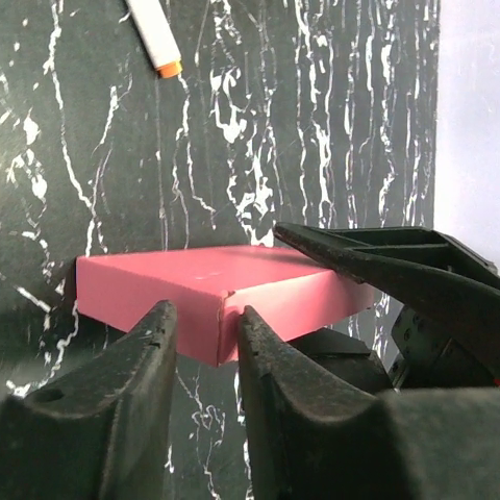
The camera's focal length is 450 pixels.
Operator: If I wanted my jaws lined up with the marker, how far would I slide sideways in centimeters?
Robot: left by 1.8
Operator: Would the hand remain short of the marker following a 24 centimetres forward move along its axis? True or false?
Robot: false
